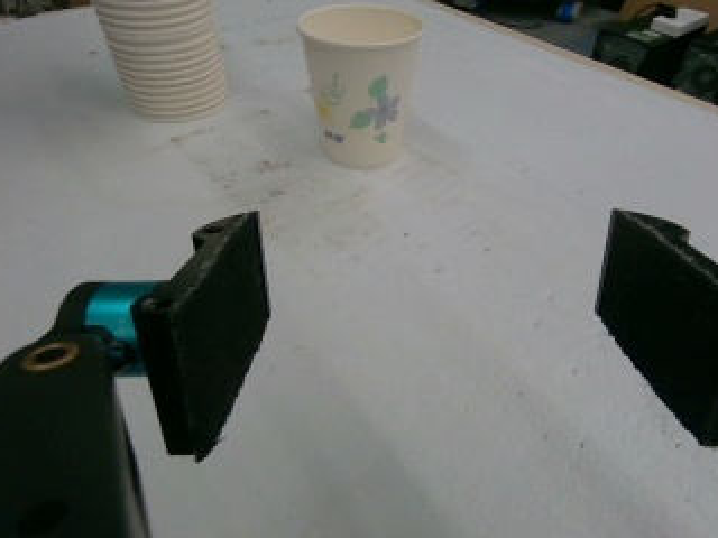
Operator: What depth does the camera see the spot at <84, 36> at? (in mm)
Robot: Roughly 476 mm.
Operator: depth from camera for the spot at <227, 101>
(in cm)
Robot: It's about 37.9 cm away.
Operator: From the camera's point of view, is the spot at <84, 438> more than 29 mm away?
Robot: Yes
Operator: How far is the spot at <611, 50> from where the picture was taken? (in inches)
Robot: It's roughly 54.8 in from the lens.
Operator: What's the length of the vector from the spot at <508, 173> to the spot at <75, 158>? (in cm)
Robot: Around 27.6 cm.
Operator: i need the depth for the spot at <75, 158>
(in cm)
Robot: 32.1 cm or so.
